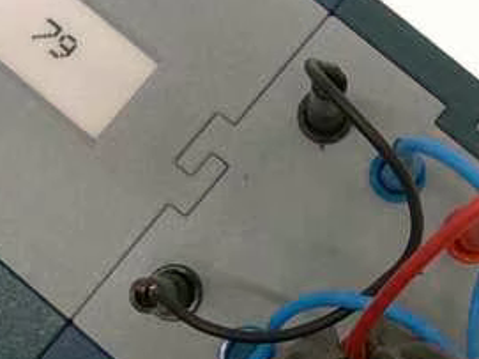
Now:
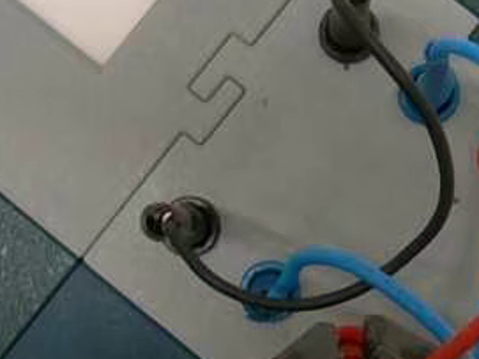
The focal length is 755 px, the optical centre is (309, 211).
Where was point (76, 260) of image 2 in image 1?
[66, 322]
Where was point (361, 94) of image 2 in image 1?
[335, 174]
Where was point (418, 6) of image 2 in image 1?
[389, 92]
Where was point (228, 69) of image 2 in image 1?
[213, 146]
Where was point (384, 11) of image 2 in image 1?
[359, 97]
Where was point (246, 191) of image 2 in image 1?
[228, 260]
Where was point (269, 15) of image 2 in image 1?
[252, 96]
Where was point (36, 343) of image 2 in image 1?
out of view
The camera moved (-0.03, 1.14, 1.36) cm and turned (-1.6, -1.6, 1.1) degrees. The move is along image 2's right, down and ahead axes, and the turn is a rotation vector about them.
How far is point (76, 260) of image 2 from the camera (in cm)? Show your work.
Match in image 1: (66, 322)
Lens distortion: small
Corrected for the turn = (66, 322) rotated by (1.6, 1.6, -1.1) degrees = (92, 304)
Disparity in y = 304 - 260 = 44 px
Pixels from centre = 304 - 211 = 93 px
Depth = (focal length × move down - pixels from centre × move ahead) / disparity = (755 × 1.14 - 93 × 1.36) / 44 = (860.7 - 126.48) / 44 = 734.22 / 44 = 16.7 cm
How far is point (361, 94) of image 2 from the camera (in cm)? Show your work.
Match in image 1: (335, 174)
Lens distortion: small
Corrected for the turn = (335, 174) rotated by (1.6, 1.6, -1.1) degrees = (355, 152)
Disparity in y = 152 - 94 = 58 px
Pixels from centre = 152 - 211 = -59 px
Depth = (focal length × move down - pixels from centre × move ahead) / disparity = (755 × 1.14 - (-59) × 1.36) / 58 = (860.7 - (-80.24)) / 58 = 940.94 / 58 = 16.2 cm
